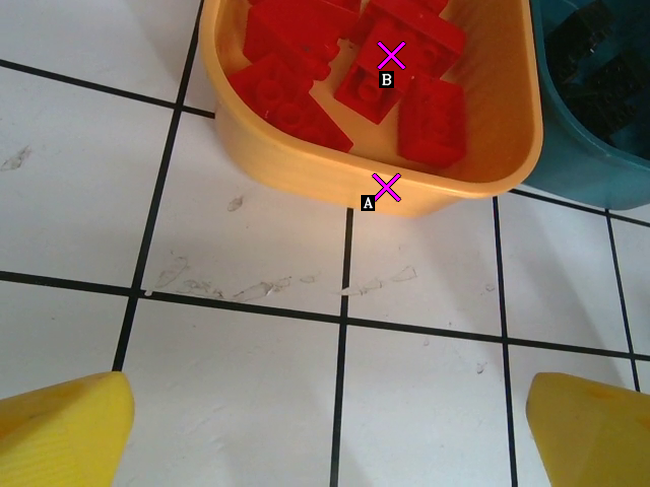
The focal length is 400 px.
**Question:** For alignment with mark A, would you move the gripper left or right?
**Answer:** right

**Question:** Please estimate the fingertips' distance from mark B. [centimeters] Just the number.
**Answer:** 19.1

